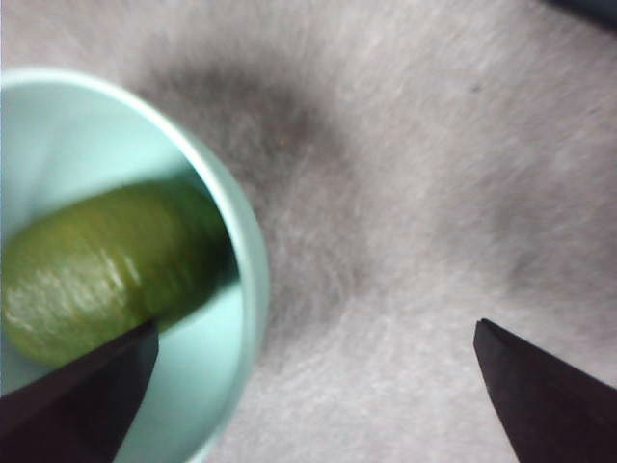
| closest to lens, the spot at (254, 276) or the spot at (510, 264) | the spot at (254, 276) |
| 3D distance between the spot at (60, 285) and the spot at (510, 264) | 0.130 meters |
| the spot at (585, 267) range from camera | 0.135 meters |
